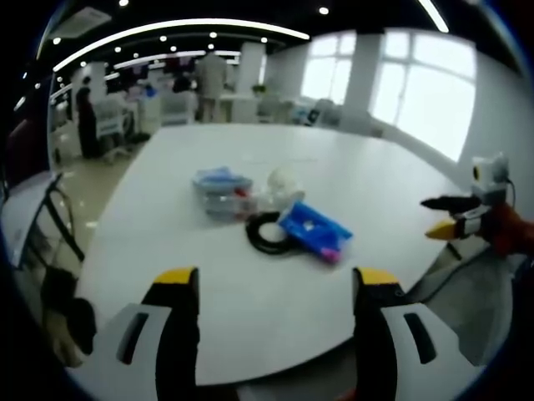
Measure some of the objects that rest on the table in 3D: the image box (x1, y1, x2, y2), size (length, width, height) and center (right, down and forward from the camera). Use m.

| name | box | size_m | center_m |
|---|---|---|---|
| blue plastic packet | [278, 201, 353, 262] | [0.129, 0.071, 0.049] | [0.089, 0.063, 0.321] |

